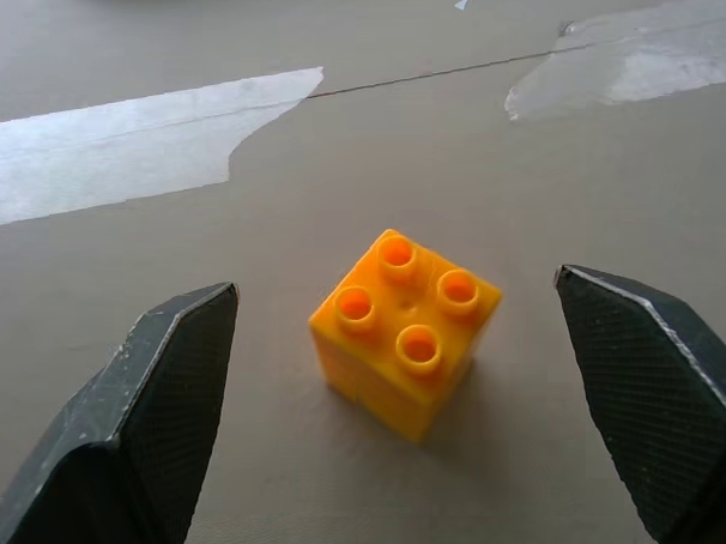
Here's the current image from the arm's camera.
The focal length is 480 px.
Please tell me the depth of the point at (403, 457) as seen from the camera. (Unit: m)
0.12 meters or so.
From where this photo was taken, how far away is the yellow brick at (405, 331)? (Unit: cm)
That's 10 centimeters.
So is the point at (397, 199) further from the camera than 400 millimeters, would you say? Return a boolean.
false
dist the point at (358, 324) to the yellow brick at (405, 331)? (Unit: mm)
Looks like 10 millimeters.
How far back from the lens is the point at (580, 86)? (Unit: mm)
Close to 197 millimeters.
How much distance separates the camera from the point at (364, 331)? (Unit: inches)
4 inches or so.
